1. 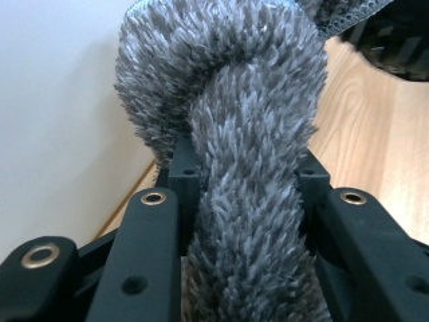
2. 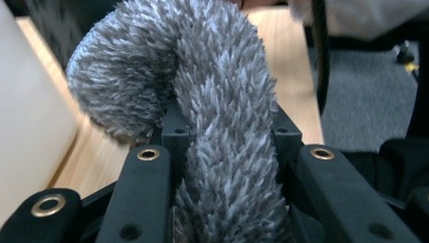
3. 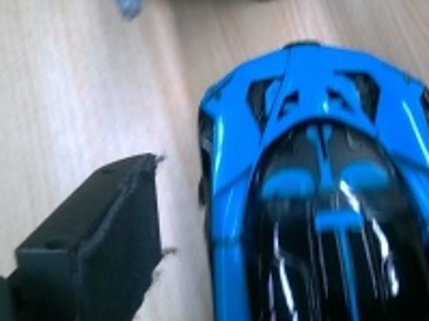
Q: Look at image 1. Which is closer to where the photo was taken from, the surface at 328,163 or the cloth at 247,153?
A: the cloth at 247,153
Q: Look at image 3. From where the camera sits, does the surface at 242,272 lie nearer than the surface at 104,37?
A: yes
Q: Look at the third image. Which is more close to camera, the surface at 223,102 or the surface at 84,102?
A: the surface at 223,102
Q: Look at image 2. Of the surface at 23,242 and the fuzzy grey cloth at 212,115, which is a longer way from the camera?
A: the fuzzy grey cloth at 212,115
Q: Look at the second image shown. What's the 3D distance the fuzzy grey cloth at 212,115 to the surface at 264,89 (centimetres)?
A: 2.0 centimeters
